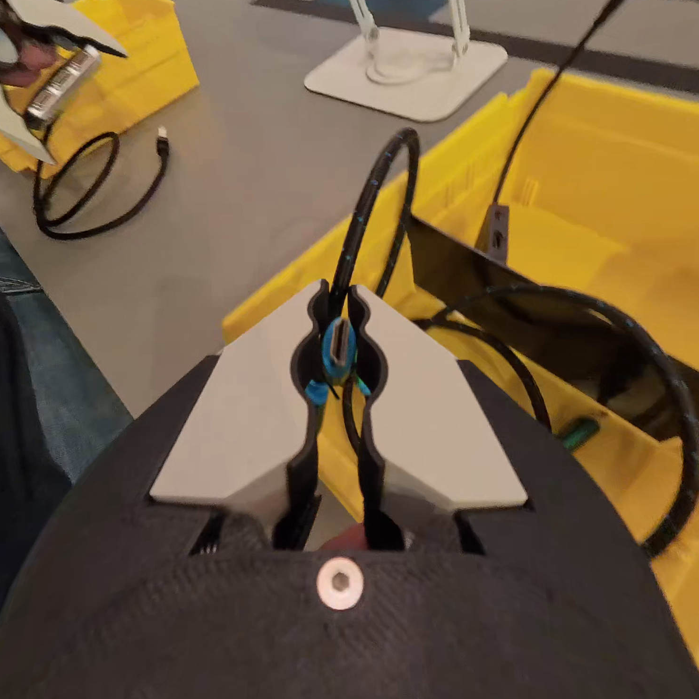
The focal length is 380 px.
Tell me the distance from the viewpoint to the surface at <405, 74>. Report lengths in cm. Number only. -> 45.2
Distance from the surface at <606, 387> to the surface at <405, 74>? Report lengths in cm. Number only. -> 43.6
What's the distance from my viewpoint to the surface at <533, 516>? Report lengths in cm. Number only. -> 6.5
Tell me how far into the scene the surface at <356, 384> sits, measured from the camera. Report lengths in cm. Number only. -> 27.3
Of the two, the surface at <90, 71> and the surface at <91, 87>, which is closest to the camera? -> surface at <90, 71>
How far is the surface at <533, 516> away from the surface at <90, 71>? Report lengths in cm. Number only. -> 49.8
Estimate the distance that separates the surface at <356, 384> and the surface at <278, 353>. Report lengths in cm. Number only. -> 18.0
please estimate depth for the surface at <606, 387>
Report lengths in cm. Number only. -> 22.8
